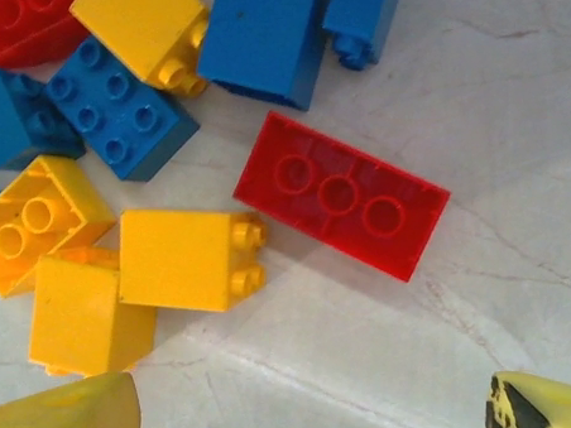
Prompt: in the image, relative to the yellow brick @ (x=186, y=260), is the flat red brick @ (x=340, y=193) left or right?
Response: right

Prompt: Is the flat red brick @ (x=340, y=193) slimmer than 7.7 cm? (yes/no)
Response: Yes.

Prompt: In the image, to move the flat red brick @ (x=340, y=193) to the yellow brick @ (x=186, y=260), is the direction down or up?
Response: down

